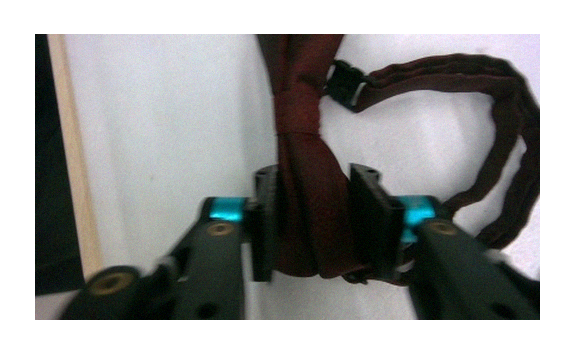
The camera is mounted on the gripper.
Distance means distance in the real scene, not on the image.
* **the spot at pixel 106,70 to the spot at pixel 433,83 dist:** 15.6 centimeters
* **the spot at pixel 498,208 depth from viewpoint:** 11.4 centimeters
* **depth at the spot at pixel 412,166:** 11.7 centimeters
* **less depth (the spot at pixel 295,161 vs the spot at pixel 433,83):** the spot at pixel 295,161
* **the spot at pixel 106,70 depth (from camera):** 12.5 centimeters
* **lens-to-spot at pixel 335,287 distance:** 11.5 centimeters
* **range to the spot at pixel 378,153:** 11.9 centimeters
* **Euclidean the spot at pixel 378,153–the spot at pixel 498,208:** 5.8 centimeters
